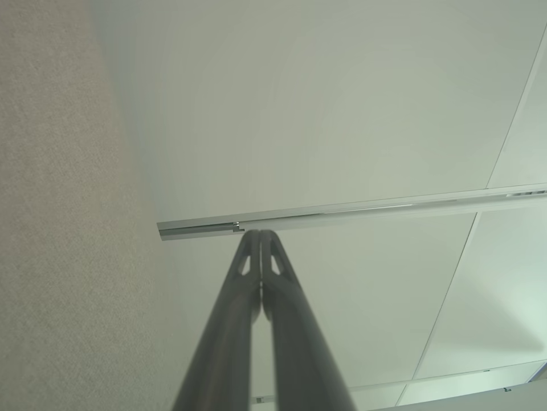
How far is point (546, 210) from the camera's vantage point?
884 millimetres

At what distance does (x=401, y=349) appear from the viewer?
3.829 ft

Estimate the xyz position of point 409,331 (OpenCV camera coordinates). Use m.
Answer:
(0.556, 0.515, 1.117)

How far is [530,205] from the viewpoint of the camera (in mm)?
870

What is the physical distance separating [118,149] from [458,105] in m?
0.775

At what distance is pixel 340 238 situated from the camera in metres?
0.872

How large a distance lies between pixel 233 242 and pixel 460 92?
709 millimetres

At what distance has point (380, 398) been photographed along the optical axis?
4.384 ft

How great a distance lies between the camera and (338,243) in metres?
0.880

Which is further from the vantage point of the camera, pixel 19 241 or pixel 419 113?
pixel 419 113

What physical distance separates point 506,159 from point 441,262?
0.377 m

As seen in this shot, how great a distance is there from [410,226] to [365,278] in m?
0.230

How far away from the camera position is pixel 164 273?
1.426ft

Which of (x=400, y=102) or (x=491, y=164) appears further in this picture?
(x=491, y=164)

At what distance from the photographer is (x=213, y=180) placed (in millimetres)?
737

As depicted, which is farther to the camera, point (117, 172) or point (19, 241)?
point (117, 172)

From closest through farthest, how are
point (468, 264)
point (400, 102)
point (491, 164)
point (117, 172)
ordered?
point (117, 172) < point (400, 102) < point (491, 164) < point (468, 264)

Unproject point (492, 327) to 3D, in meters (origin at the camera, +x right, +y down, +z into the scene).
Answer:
(0.921, 0.512, 1.145)

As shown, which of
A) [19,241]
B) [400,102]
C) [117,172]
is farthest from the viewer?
[400,102]

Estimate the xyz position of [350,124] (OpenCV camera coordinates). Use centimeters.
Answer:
(19.2, -20.2, 70.8)

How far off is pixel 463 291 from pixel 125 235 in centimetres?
116.2

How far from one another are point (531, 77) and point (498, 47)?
0.428ft

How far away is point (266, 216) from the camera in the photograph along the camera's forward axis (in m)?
0.808
